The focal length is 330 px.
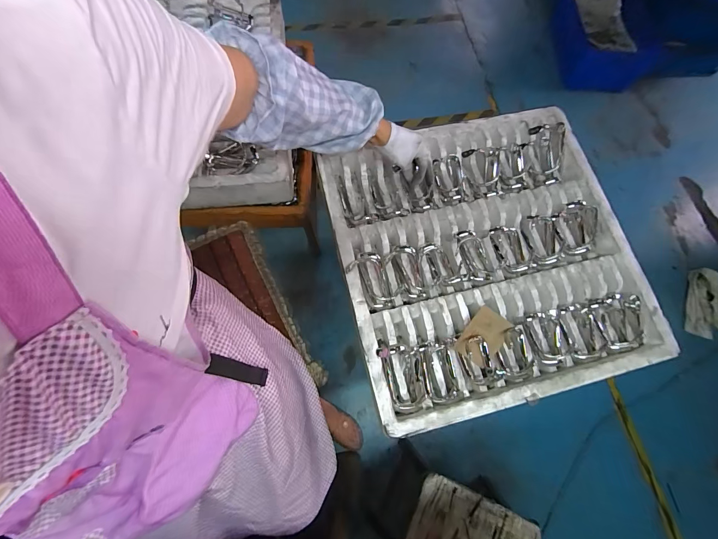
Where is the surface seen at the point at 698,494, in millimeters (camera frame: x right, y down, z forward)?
(1111, 737, 1087)

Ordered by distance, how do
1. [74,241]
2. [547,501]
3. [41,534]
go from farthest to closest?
[547,501]
[41,534]
[74,241]

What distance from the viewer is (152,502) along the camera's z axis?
36.4 centimetres

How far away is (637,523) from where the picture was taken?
3.567 feet

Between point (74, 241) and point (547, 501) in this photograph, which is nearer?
point (74, 241)

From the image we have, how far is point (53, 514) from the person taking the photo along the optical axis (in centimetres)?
33.0

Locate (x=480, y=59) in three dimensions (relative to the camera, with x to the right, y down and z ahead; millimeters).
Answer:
(657, -1141, 1803)

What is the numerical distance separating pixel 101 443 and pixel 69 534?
21.1 centimetres

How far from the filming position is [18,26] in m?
0.134

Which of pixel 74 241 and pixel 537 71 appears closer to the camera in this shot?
pixel 74 241

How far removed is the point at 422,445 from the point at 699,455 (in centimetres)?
95.6

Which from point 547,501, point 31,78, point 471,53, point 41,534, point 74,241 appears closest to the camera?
point 31,78

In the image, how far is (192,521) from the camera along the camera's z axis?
0.478m

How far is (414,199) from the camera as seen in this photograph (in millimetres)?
645

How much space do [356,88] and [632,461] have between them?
4.932 ft

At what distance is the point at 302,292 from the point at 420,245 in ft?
2.551

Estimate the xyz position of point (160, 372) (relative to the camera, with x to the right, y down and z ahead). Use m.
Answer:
(-0.150, 0.077, 0.250)

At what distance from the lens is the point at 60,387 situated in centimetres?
20.2

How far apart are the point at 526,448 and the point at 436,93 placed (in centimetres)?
181.1

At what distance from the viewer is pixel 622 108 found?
1.721m

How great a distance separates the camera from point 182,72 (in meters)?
0.228

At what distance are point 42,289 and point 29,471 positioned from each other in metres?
0.135
